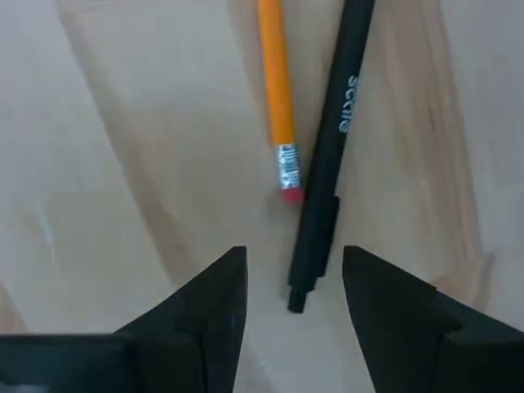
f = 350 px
Image-frame vertical shift to point the fingers at the orange pencil @ (277, 88)	Up.
the orange pencil @ (277, 88) lateral position vs fingertips	Left 6 mm.
